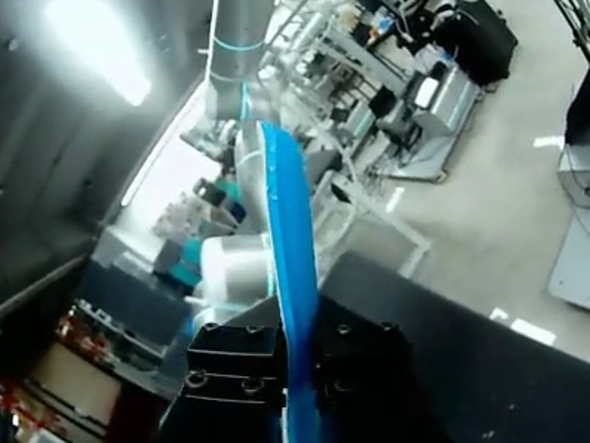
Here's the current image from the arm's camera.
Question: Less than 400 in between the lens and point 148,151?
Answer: Yes.

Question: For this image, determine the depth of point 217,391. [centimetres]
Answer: 7.2 cm.

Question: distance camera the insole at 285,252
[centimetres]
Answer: 9.3 cm.

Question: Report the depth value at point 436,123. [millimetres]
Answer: 1727 mm.

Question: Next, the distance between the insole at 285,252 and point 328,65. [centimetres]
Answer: 390.2 cm.

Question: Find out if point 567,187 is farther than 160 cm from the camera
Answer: No.

